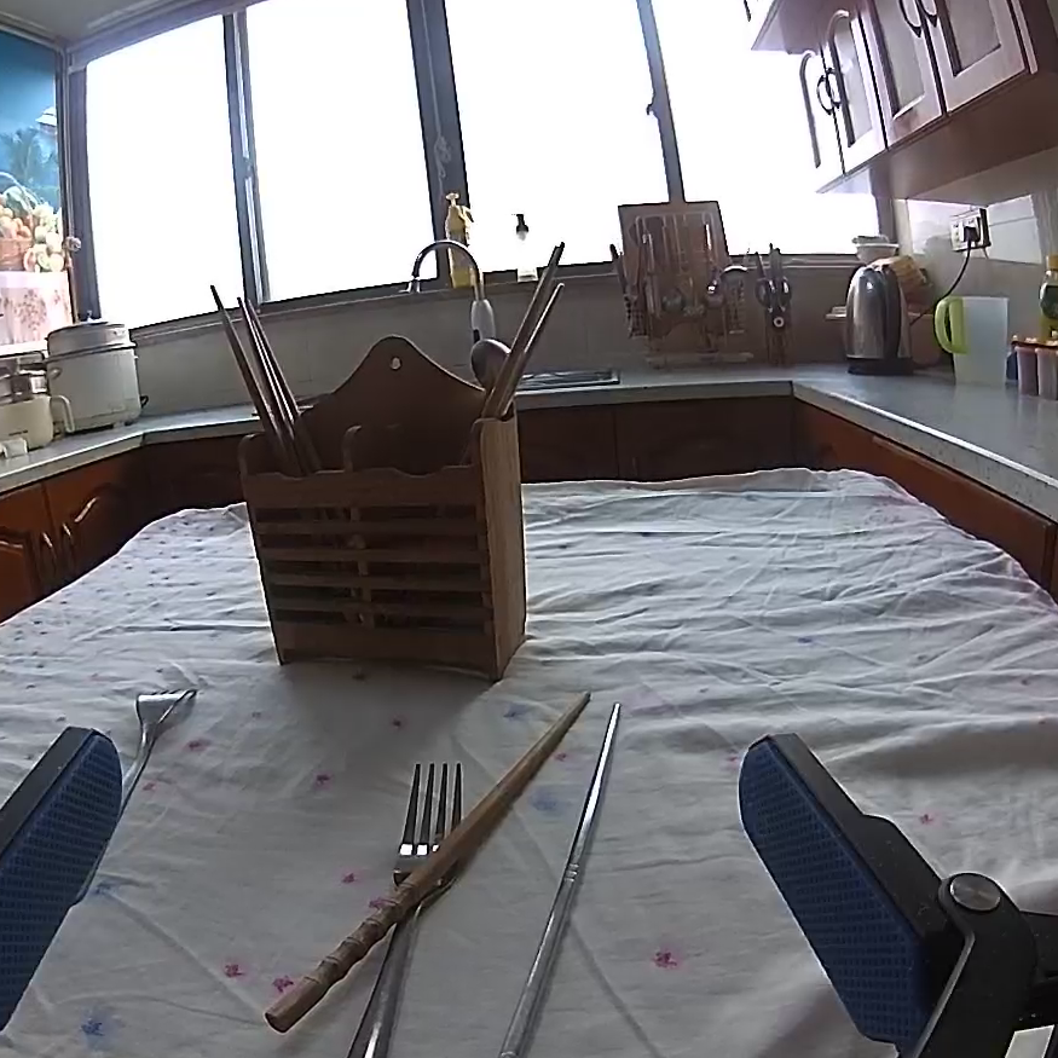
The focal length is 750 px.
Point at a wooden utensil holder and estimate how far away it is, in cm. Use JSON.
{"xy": [393, 553], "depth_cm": 40.0}
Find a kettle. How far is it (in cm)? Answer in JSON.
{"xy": [877, 307], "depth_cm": 125.1}
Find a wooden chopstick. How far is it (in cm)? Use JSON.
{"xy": [501, 798], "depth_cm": 27.9}
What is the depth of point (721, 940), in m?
0.190
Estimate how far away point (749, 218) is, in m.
1.877
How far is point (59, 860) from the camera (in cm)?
8.1
